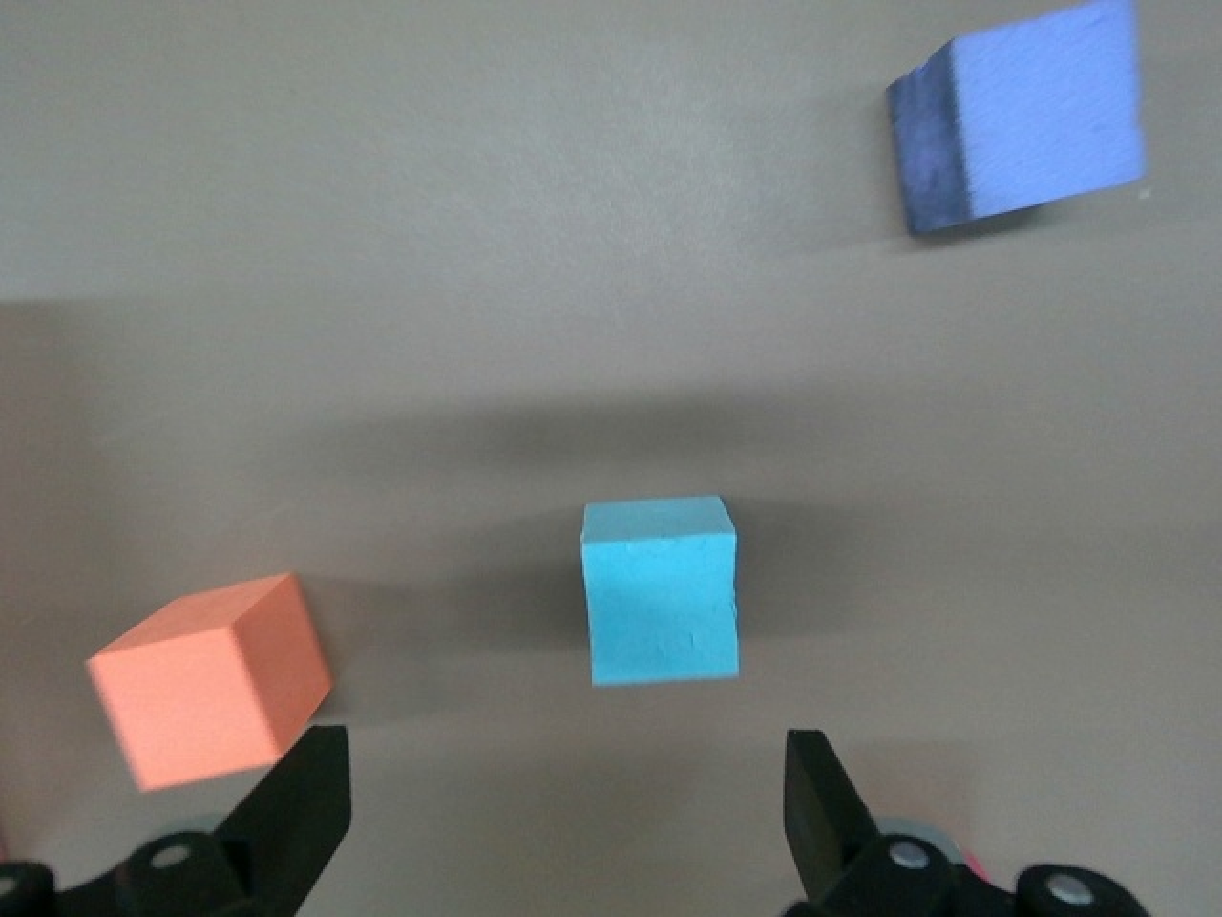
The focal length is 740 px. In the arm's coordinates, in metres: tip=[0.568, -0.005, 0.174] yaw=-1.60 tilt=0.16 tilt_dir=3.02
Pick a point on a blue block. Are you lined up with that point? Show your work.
Blue block: at (655, 554)
Where the gripper would land: (594, 550)
Error right in the picture ≈ 0.023 m
Error up in the picture ≈ -0.002 m
Picture right, in the arm's axes = (cos(yaw), sin(yaw)) = (cos(-1.60), sin(-1.60)) = (-0.029, -1.000)
Picture up, in the arm's axes = (-sin(yaw), cos(yaw)) = (1.000, -0.029)
Move = error right × picture right + error up × picture up = 0.023 × (-0.029, -1.000) + (-0.002) × (1.000, -0.029) = (-0.003, -0.023) m
Target = tip + move = (0.568, -0.005) + (-0.003, -0.023) = (0.565, -0.028) m
Length of the move = √((-0.003)² + (-0.023)²) = 0.023 m
Lined up (within 0.02 m)? 0.023 ≥ 0.02, so no
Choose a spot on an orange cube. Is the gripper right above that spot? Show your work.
Orange cube: at (214, 682)
Where the gripper would land: (594, 550)
Error right in the picture ≈ -0.154 m
Error up in the picture ≈ -0.053 m
Picture right, in the arm's axes = (cos(yaw), sin(yaw)) = (cos(-1.60), sin(-1.60)) = (-0.029, -1.000)
Picture up, in the arm's axes = (-sin(yaw), cos(yaw)) = (1.000, -0.029)
Move = error right × picture right + error up × picture up = -0.154 × (-0.029, -1.000) + (-0.053) × (1.000, -0.029) = (-0.049, 0.156) m
Target = tip + move = (0.568, -0.005) + (-0.049, 0.156) = (0.519, 0.151) m
Length of the move = √((-0.049)² + 0.156²) = 0.164 m
Lined up (within 0.02 m)? 0.164 ≥ 0.02, so no
